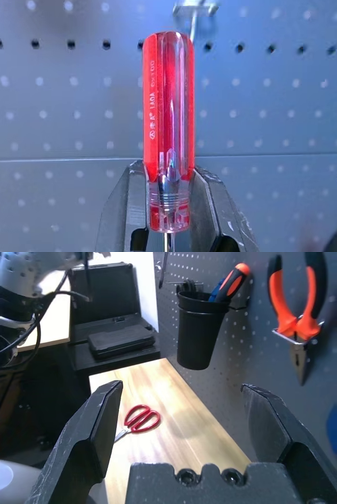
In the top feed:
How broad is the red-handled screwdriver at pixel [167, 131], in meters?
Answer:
The red-handled screwdriver at pixel [167, 131] measures 0.024 meters across.
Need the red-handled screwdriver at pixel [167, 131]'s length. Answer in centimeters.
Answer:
The object referred to as the red-handled screwdriver at pixel [167, 131] is roughly 9.2 centimeters long.
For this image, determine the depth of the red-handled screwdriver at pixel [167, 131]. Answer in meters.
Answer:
Seen from the camera, the red-handled screwdriver at pixel [167, 131] lies at a depth of 0.123 meters.
